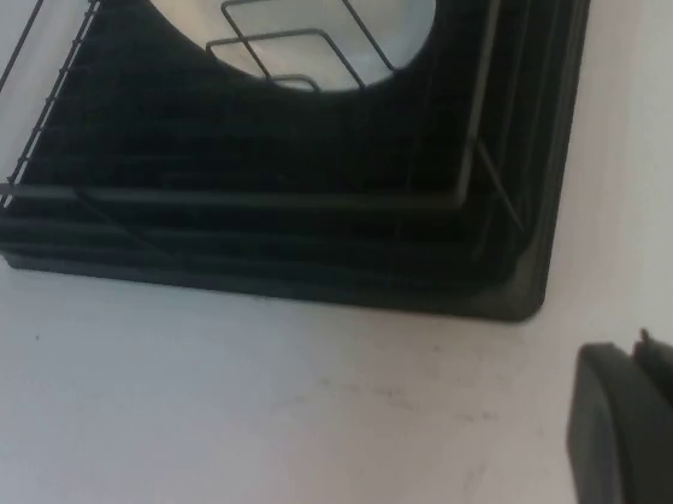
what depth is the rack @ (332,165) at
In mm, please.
It's roughly 459 millimetres from the lens.
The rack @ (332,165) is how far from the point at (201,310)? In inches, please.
Roughly 5.3 inches.
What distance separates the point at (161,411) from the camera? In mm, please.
Estimated at 470 millimetres.
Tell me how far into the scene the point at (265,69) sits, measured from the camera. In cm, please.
Roughly 48.2 centimetres from the viewpoint.
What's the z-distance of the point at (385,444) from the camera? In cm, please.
The depth is 39.7 centimetres.
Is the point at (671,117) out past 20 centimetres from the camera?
Yes
